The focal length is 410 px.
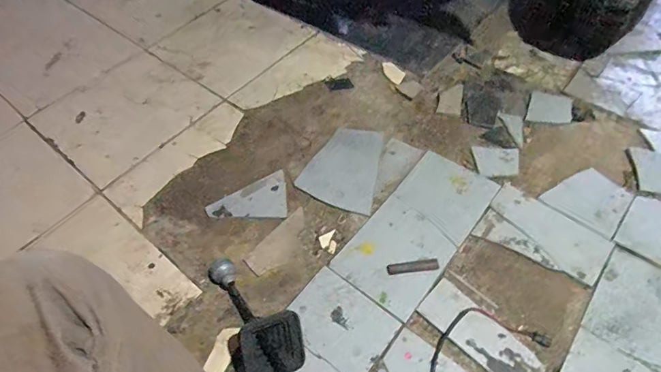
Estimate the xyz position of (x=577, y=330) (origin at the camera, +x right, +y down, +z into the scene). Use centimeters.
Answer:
(44.1, 25.7, 73.9)

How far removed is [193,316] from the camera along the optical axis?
790mm

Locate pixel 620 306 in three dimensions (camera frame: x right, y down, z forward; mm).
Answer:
(526, 218, 751)

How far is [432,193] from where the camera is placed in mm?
917

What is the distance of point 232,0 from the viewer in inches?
53.01

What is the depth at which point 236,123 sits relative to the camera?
1.071 metres

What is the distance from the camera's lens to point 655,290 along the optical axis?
75.9cm

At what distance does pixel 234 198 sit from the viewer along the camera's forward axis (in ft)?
3.076

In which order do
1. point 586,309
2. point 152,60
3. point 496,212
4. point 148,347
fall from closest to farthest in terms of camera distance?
point 148,347 < point 586,309 < point 496,212 < point 152,60

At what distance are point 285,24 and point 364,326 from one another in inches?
35.20

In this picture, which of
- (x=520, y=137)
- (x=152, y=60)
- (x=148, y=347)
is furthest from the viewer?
(x=152, y=60)

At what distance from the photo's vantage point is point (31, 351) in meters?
0.340

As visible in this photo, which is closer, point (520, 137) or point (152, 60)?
point (520, 137)

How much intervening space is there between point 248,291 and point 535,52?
1.000 m

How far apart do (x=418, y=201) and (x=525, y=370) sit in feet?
1.216

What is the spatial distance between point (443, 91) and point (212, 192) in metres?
0.641

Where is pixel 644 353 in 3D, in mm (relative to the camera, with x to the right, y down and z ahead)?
(533, 285, 703)

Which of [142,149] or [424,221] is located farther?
[142,149]

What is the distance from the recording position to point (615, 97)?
1.028m

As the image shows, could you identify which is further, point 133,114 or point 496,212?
point 133,114

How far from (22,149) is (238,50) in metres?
0.621

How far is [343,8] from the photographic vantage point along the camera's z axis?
4.539 ft

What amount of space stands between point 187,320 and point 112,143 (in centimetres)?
50.0
